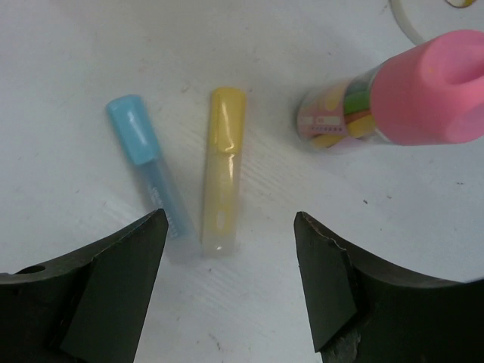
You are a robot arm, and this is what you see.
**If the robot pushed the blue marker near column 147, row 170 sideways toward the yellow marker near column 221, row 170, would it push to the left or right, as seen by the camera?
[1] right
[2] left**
[1]

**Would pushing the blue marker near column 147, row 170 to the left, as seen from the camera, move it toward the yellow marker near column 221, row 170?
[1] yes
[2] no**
[2]

